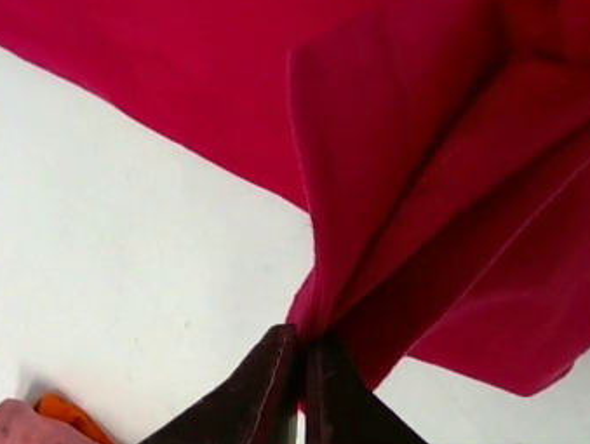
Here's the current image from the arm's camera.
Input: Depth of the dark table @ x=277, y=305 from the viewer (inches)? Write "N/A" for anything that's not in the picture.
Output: N/A
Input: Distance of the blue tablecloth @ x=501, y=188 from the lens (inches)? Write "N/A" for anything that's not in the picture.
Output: N/A
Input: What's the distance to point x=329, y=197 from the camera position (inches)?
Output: 5.8
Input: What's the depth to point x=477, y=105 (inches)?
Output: 6.3
